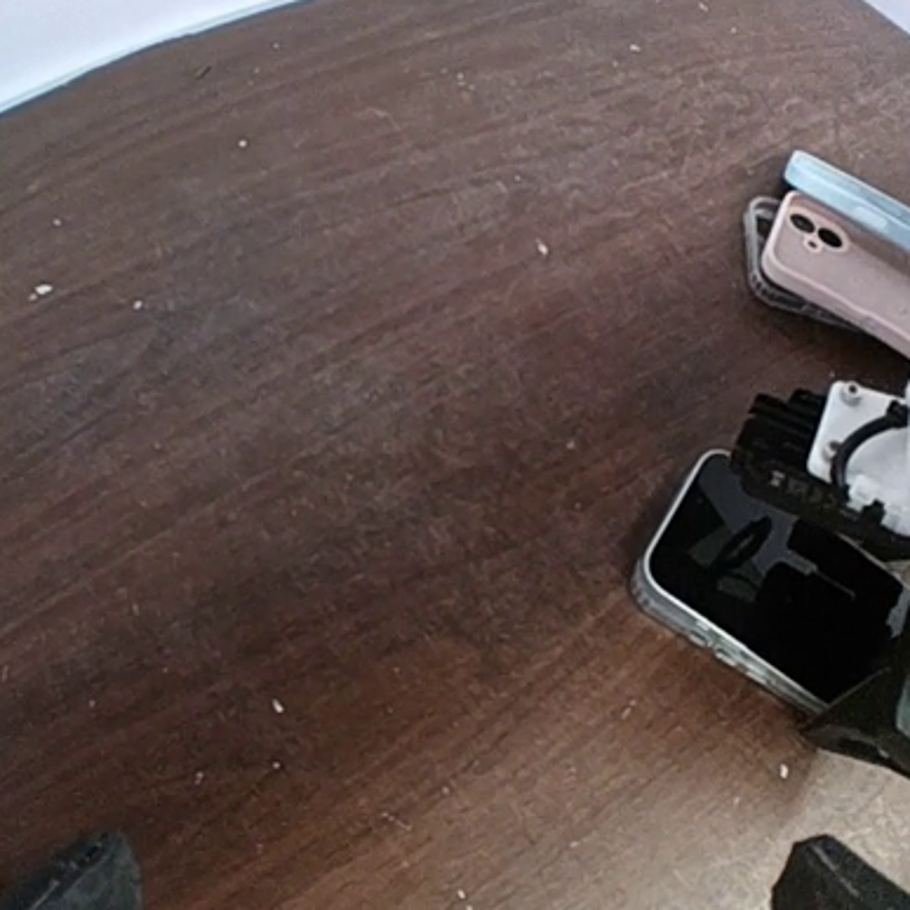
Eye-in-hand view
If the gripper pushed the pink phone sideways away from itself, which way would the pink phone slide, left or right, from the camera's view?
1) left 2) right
2)
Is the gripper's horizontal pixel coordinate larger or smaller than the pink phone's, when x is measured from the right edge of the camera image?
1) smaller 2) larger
2)
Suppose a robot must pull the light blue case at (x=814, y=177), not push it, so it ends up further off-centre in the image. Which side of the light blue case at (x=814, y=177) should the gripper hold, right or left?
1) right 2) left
1)
